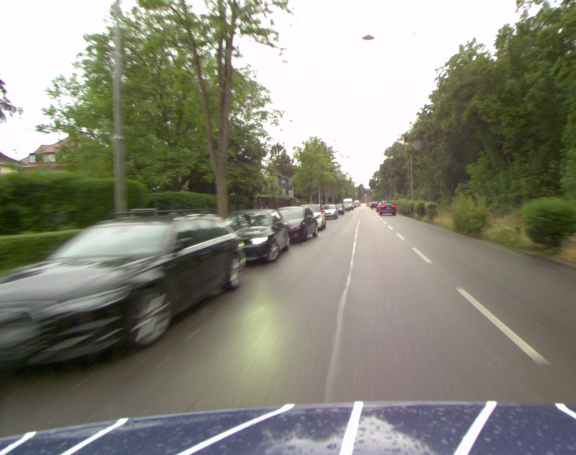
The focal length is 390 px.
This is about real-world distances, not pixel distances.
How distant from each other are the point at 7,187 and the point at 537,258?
1871 cm

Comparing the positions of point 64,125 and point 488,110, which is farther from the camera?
point 64,125

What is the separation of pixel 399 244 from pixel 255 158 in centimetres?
2042

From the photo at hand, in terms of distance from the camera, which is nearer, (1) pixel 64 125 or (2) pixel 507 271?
(2) pixel 507 271

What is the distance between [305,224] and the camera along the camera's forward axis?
16330mm

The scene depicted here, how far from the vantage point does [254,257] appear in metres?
10.3

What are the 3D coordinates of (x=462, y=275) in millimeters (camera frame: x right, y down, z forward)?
(3841, 1062, 8057)

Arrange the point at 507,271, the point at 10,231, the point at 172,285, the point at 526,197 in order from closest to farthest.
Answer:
1. the point at 172,285
2. the point at 507,271
3. the point at 10,231
4. the point at 526,197

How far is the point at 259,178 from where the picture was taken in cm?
3353

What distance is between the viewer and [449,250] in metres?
12.2

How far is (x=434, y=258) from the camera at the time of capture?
414 inches

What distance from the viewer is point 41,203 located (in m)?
17.0

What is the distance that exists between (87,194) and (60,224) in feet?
5.89

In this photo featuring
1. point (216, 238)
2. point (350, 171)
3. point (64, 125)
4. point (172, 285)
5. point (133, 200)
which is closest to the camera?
point (172, 285)

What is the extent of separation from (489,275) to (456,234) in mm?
10423

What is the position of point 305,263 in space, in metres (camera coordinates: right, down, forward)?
(0.62, 1.00, 11.15)

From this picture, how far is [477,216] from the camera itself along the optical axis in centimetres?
1527

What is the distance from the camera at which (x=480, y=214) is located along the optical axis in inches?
599

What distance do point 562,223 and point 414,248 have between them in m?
4.65

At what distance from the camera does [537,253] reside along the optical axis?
1038 centimetres

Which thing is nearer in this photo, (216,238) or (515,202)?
(216,238)

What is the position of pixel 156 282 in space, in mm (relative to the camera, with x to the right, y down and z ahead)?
(-1515, 656, 5219)

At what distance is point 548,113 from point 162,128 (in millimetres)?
27574
